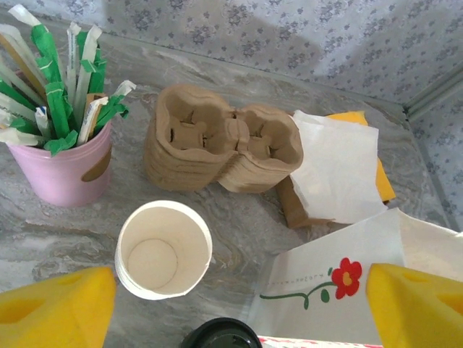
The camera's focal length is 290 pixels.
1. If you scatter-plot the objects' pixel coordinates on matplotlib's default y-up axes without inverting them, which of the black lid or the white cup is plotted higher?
The black lid
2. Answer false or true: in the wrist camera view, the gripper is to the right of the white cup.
True
